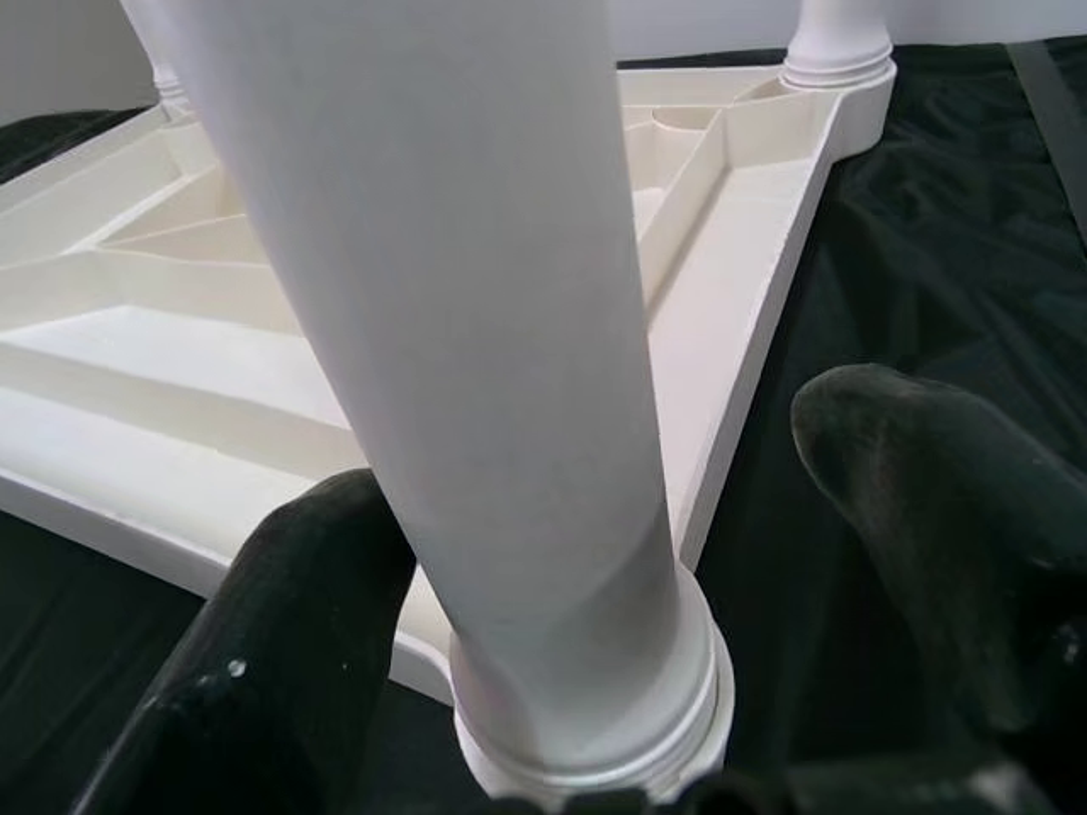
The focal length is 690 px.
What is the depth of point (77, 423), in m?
0.248
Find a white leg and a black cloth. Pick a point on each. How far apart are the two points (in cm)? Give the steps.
White leg: at (839, 46), depth ≈ 30.9 cm
Black cloth: at (941, 270), depth ≈ 24.6 cm
Gap across the image ≈ 11.3 cm
Depth gap = 30.9 − 24.6 = 6.3 cm
Straight-line distance = √(gap across the image² + depth gap²) = √(11.3² + 6.3²) = 12.9 cm
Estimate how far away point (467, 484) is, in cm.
6.6
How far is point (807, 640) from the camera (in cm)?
14.6
